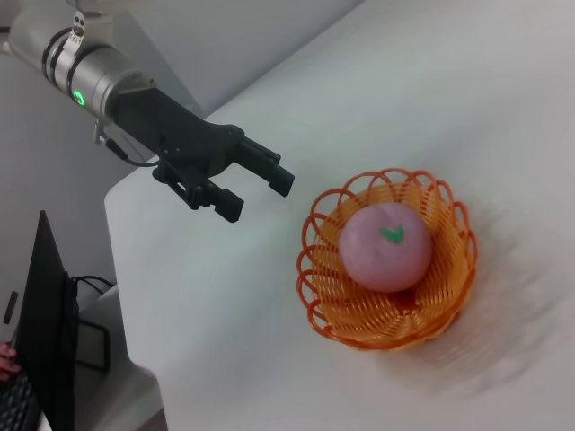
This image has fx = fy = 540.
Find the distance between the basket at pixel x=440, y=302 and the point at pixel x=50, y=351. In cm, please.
64.7cm
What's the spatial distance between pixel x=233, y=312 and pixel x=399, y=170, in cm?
19.3cm
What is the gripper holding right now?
Nothing; its fingers are open and empty
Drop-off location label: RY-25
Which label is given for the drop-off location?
RY-25
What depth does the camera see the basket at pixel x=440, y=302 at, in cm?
36.6cm
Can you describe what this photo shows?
A robot arm with a dark two-fingered gripper reaches over a white table. Near it is an orange woven basket with a looped rim, holding a round pink object with a green mark on top. At the left edge, part of a dark device and someone's fingers can be seen.
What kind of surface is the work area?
A plain white tabletop
